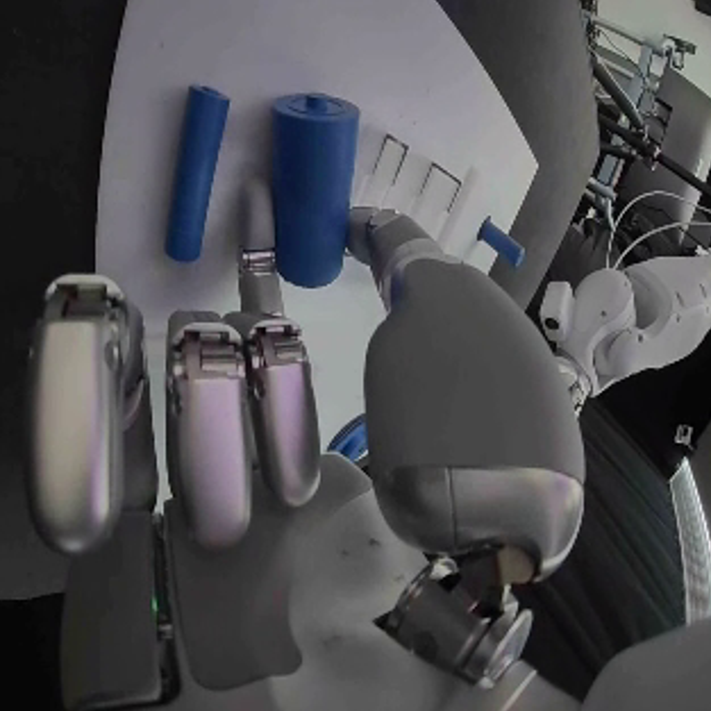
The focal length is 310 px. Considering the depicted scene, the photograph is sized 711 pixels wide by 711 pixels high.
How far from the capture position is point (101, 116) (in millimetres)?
64

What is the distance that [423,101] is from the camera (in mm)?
142

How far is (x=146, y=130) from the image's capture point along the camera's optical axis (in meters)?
0.07

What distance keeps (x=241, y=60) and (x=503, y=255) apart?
23.7 cm

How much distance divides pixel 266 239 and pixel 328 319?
0.09 m

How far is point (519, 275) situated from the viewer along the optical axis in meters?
0.47

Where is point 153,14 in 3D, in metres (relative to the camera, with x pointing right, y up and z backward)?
(-0.060, 0.080, -0.053)

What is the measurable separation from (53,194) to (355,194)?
0.13 m

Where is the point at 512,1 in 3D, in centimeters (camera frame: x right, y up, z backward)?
(11.9, 18.9, -13.8)

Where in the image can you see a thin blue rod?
(198, 171)

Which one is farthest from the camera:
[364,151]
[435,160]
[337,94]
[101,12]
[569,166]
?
[569,166]

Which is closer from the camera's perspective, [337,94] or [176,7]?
[176,7]

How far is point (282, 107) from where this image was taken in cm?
9.0

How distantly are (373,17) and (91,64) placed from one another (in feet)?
0.37

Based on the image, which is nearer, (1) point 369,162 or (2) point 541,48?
(1) point 369,162

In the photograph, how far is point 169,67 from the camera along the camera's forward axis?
66mm

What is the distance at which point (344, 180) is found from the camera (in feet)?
0.35

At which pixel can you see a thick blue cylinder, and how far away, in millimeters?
(310, 182), 101 millimeters

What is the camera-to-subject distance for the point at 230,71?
8.0 centimetres
